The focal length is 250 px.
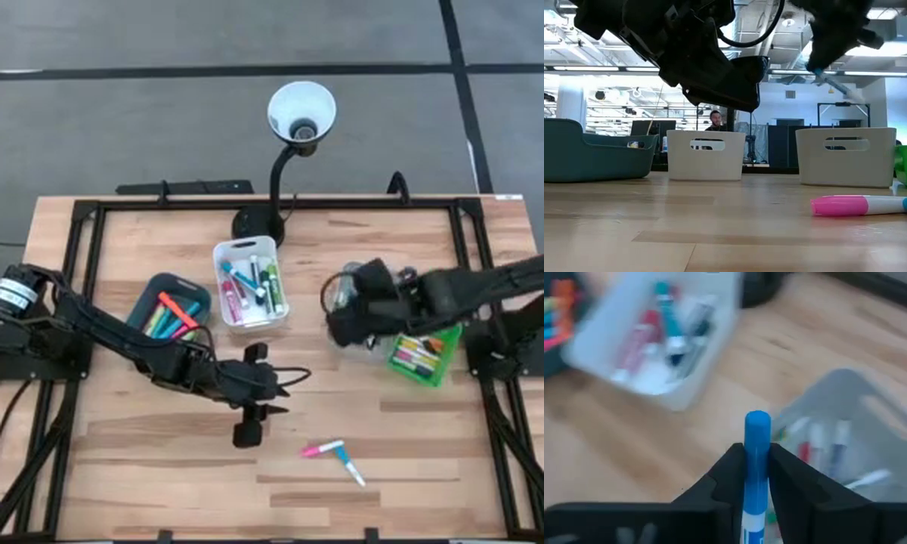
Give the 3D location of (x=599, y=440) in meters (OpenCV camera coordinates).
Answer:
(-0.163, 0.043, 0.320)

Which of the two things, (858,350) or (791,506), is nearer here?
(791,506)

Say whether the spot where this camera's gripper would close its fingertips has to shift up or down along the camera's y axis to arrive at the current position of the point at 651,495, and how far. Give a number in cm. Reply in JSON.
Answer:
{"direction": "down", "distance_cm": 8.5}

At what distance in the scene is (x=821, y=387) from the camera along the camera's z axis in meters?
0.278

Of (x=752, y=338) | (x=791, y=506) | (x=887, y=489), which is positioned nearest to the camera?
(x=791, y=506)

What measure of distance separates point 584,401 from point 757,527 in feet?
1.049

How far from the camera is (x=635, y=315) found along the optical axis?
0.333m

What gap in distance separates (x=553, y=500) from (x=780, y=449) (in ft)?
1.056

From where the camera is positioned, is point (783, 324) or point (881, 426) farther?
point (783, 324)

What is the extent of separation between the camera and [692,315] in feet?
1.197

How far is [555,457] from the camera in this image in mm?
319

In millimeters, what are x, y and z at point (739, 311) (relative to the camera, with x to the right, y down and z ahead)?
(22, -144, 366)

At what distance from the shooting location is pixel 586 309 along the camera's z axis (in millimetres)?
385

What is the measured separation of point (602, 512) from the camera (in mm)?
36

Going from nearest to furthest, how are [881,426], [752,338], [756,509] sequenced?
[756,509] < [881,426] < [752,338]

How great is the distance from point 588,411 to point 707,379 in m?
0.167

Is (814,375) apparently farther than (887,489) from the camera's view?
Yes

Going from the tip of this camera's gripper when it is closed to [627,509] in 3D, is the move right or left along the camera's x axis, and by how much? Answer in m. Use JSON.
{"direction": "left", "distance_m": 0.028}

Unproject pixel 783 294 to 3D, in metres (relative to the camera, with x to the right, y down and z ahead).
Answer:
(0.088, -0.173, 0.369)

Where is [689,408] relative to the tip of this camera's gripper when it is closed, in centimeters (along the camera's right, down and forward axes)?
(-6.1, -1.8, 21.4)

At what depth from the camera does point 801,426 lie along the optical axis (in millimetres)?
296

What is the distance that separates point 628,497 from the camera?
0.293 m

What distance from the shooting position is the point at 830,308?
35.3cm

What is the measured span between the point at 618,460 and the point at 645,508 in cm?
30.3

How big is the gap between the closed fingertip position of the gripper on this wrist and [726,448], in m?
0.194

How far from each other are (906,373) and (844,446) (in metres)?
0.134

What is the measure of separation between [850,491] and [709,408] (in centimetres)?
26.3
